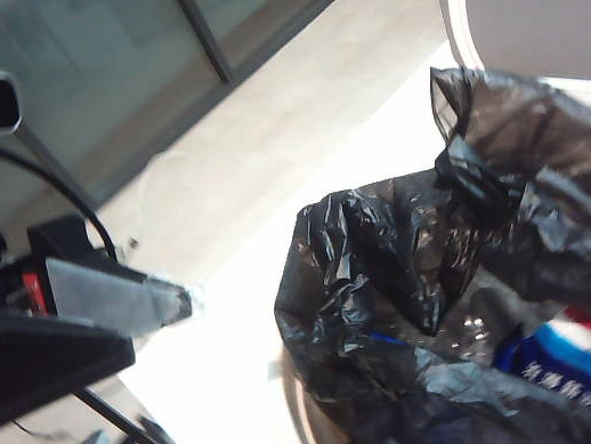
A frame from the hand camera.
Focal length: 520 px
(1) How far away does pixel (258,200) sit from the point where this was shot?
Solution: 2.283 meters
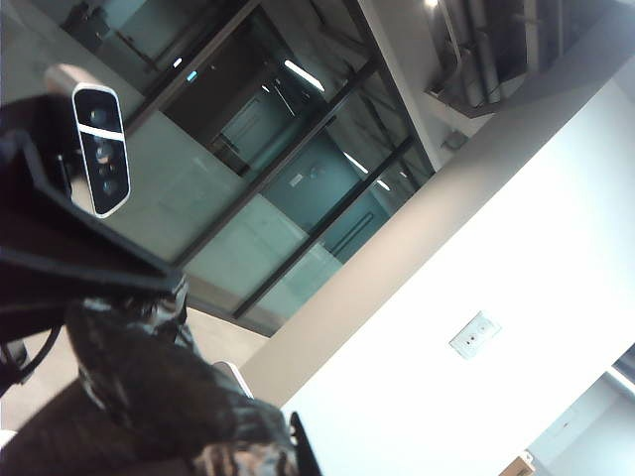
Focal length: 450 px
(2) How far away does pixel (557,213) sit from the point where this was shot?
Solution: 1.997 meters
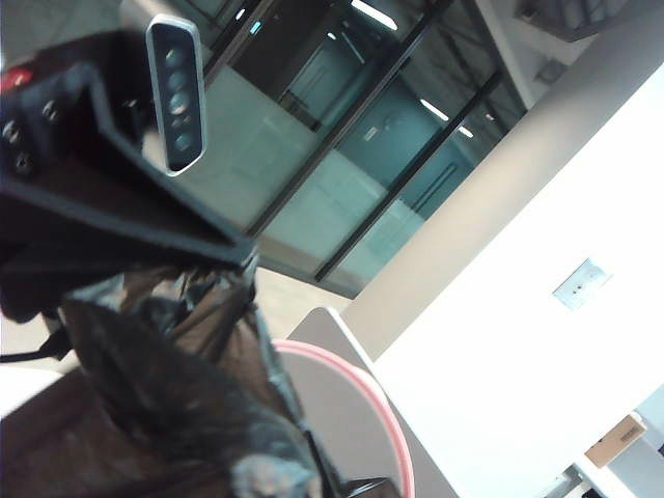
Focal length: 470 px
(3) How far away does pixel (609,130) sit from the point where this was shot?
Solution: 1.802 meters
